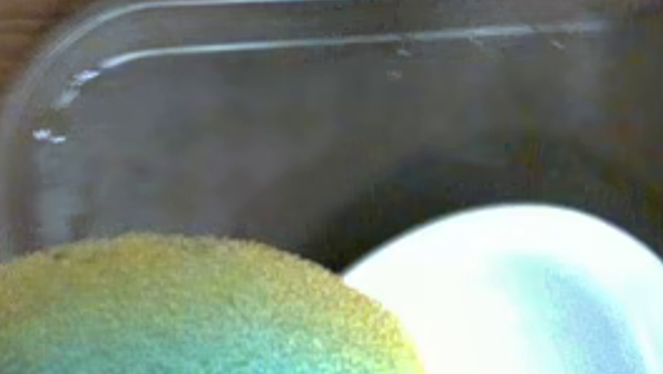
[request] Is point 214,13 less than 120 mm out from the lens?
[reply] No.
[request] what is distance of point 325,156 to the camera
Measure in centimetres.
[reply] ~24 cm.
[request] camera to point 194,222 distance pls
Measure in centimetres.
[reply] ~23 cm.
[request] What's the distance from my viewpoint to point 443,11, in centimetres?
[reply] ~25 cm.
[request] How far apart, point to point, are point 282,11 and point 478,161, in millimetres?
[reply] ~81 mm.
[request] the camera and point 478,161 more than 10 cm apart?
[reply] Yes.
